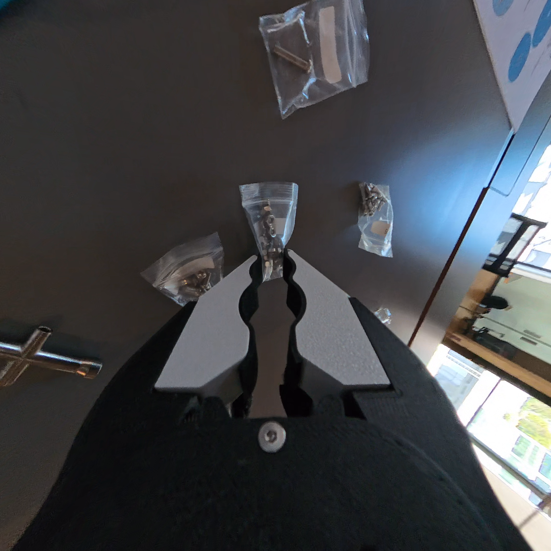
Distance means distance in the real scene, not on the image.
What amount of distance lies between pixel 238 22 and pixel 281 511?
0.162 meters

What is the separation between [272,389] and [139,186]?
0.655 feet

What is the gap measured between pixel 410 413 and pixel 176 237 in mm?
120

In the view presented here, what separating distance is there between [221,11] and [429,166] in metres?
0.207

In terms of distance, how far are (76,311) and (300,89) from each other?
0.160 metres

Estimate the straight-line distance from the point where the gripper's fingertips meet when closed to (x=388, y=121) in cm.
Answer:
13.0

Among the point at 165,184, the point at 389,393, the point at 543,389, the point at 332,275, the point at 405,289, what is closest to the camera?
the point at 389,393

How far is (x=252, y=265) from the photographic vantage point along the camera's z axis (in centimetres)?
11.9

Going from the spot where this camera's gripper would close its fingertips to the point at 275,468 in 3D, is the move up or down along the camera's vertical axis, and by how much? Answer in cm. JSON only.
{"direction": "down", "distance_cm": 5.1}

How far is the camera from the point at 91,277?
0.108 metres

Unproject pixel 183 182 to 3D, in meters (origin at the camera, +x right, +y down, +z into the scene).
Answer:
(-0.045, -0.045, 0.113)

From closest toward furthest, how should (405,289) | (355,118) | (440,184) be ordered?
(355,118)
(440,184)
(405,289)

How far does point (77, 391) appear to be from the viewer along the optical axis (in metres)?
0.125

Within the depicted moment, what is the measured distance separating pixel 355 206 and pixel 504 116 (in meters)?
0.235

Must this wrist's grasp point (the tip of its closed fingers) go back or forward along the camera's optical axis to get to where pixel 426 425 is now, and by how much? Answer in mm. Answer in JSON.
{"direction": "back", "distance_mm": 98}

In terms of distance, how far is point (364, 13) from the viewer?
0.125 meters

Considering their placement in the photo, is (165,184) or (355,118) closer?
(165,184)

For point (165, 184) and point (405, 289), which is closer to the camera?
point (165, 184)

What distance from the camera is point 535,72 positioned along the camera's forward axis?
0.827 ft

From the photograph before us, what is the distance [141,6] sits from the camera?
8.3 centimetres

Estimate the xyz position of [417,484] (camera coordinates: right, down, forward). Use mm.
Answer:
(27, 39, 43)

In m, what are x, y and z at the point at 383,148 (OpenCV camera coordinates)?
(0.082, -0.097, 0.176)

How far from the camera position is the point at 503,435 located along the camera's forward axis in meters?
2.675

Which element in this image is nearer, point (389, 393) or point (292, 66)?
point (389, 393)

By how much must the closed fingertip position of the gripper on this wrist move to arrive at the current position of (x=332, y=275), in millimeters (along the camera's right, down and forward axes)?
(52, 13, 51)

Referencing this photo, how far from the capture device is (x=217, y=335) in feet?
0.260

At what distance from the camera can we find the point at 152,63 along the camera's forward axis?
0.090m
